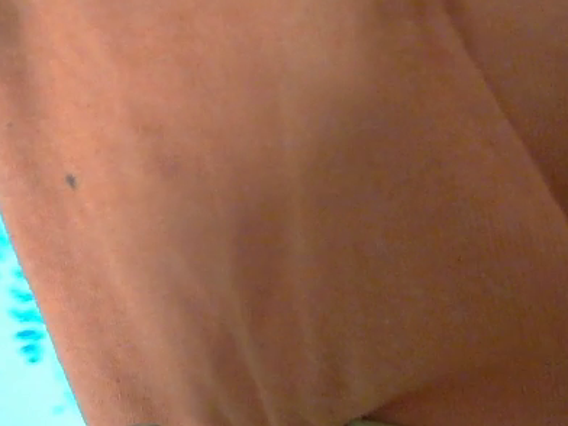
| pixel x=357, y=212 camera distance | 0.081 m. |
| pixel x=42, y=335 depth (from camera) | 0.119 m. |
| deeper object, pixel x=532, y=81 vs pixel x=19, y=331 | Pixel x=19, y=331. |
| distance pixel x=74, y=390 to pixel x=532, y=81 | 0.102 m. |
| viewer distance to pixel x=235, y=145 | 0.087 m. |
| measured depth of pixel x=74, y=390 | 0.116 m. |
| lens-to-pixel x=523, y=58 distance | 0.073 m. |
